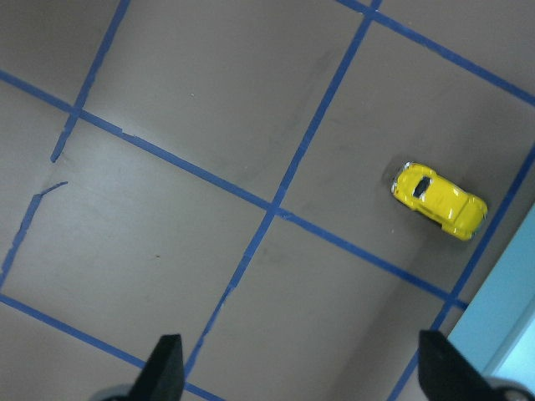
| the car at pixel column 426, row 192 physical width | 45 mm |
